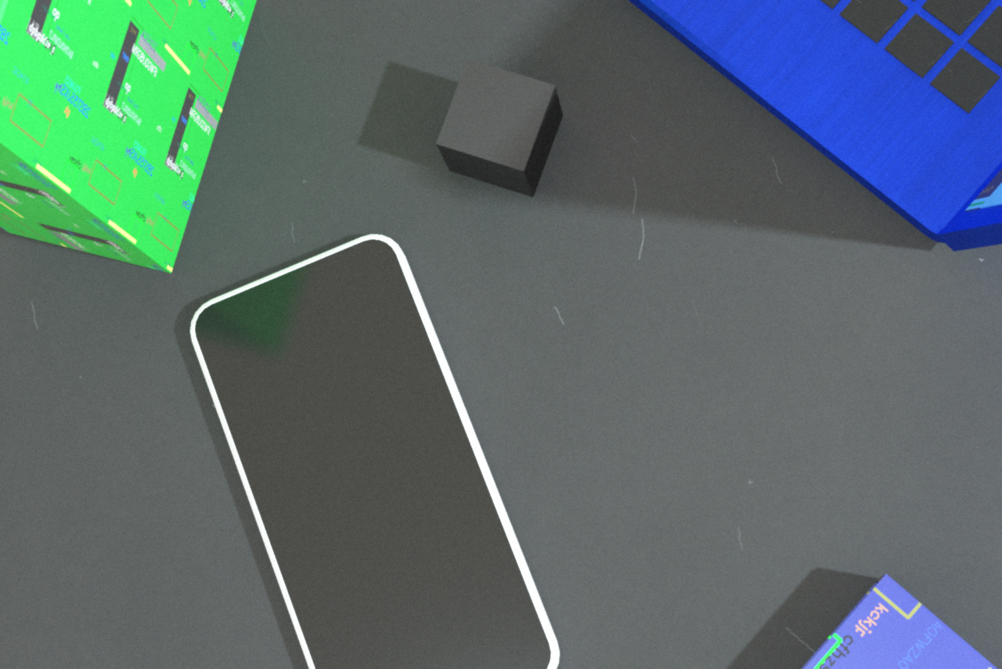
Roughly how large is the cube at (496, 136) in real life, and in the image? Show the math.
Real size ≈ 3.9 cm
Edge pixels: (482, 180), (518, 73)
Apparent size = √((518 - 482)² + (180 - 73)²) = 113 px
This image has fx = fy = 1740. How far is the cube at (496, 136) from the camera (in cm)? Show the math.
Distance from the camera = focal length × real size / apparent size = 1740 × 3.9 / 113 = 60.1 cm
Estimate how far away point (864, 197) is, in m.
0.58
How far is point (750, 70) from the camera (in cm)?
57.8
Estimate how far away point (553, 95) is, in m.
0.57
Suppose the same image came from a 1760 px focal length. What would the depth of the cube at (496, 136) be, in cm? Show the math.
Distance from the camera = focal length × real size / apparent size = 1760 × 3.9 / 113 = 60.7 cm
